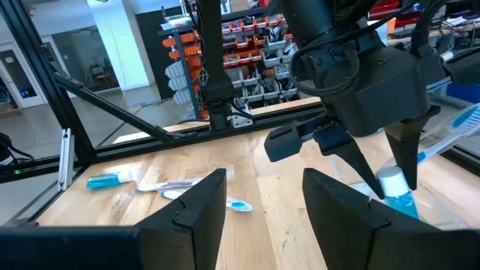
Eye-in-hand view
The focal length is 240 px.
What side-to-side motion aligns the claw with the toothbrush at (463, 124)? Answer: 16.5 cm right.
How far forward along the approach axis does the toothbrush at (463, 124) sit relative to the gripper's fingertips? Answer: Approximately 8.5 cm.
